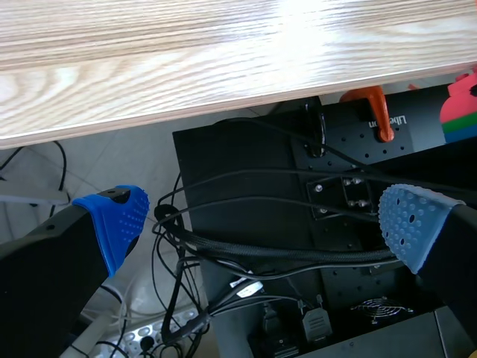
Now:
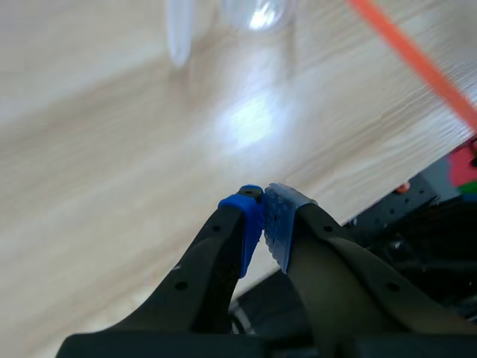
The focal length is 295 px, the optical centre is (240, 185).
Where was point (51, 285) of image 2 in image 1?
out of view
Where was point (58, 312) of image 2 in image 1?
out of view
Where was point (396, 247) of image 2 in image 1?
[356, 183]
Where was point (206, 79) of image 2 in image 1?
out of view
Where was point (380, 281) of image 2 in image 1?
on the gripper
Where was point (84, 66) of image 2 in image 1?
out of view
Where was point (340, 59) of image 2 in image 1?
out of view
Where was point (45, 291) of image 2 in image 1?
out of view
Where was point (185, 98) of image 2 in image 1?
out of view
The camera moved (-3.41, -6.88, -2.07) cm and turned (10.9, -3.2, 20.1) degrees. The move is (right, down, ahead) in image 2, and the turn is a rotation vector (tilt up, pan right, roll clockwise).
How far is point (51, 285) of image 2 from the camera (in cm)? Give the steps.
Match in image 1: out of view, so can't triangulate
Depth by eye ≈ 19.2 cm
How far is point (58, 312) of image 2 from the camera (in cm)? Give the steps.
Match in image 1: out of view, so can't triangulate
Depth by eye ≈ 18.6 cm
